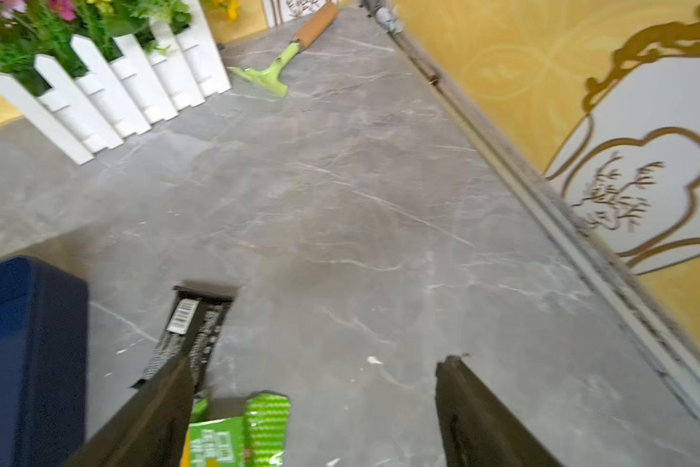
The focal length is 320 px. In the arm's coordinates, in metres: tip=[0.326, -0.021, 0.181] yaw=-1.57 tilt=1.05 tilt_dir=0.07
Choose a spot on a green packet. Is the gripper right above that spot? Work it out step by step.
Green packet: at (236, 437)
Spot straight below the gripper: (332, 399)
Offset right in the image: about -0.066 m
Offset up in the image: about -0.022 m
Image right, in the arm's axes = (cos(yaw), sin(yaw)) = (cos(-1.57), sin(-1.57)) = (0.001, -1.000)
Image up, in the arm's axes = (-sin(yaw), cos(yaw)) = (1.000, 0.001)
Move = offset right * image right + offset up * image up = -0.066 * (0.001, -1.000) + (-0.022) * (1.000, 0.001) = (-0.022, 0.066) m
New position = tip + move = (0.326, -0.021) + (-0.022, 0.066) = (0.304, 0.045) m
Length of the move = sqrt((-0.022)^2 + 0.066^2) = 0.070 m
Lined up (within 0.02 m)? 0.070 >= 0.02, so no
